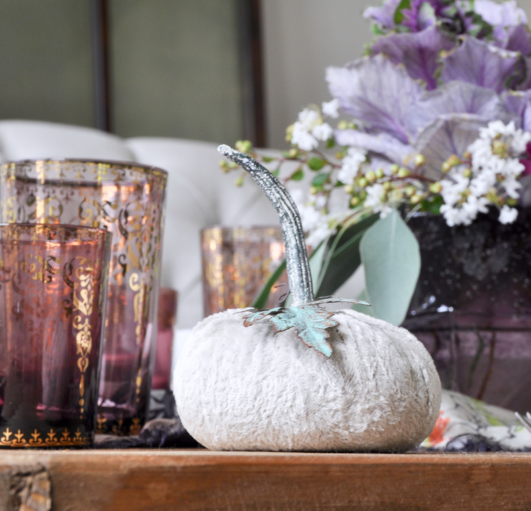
length estimate for the curved pumpkin stem at (285, 224) (cm)	7
breadth of the curved pumpkin stem at (285, 224) (cm)	1
range to the white velvet pumpkin (cm)	38
